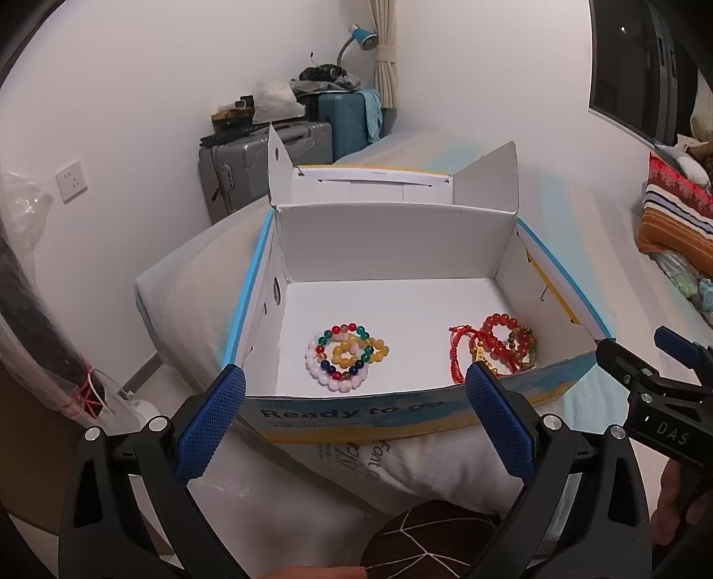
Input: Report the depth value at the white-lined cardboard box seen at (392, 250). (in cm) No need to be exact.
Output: 36
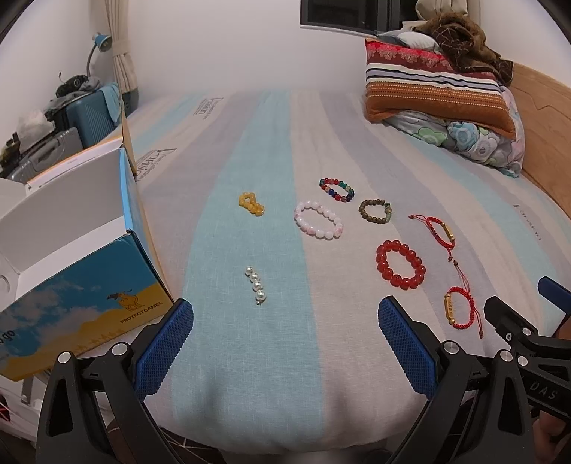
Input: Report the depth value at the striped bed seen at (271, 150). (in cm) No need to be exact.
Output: 54
